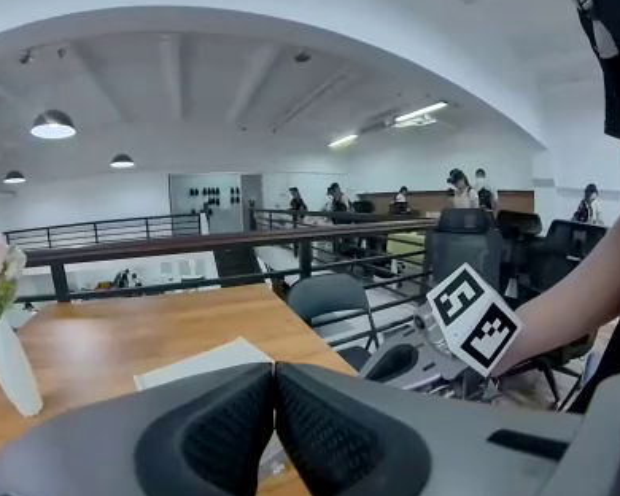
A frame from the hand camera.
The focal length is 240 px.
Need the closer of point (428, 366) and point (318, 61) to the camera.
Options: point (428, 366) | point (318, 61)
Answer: point (428, 366)
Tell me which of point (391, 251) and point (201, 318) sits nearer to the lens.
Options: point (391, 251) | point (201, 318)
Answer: point (201, 318)
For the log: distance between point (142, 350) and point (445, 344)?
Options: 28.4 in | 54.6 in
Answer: 28.4 in
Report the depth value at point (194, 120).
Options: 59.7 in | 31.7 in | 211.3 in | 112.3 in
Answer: 211.3 in
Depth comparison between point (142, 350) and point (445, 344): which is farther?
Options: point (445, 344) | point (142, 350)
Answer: point (142, 350)
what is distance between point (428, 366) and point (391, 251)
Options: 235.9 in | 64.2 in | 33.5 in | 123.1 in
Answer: 123.1 in
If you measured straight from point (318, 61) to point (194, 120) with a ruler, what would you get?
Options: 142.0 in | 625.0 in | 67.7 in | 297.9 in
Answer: 142.0 in
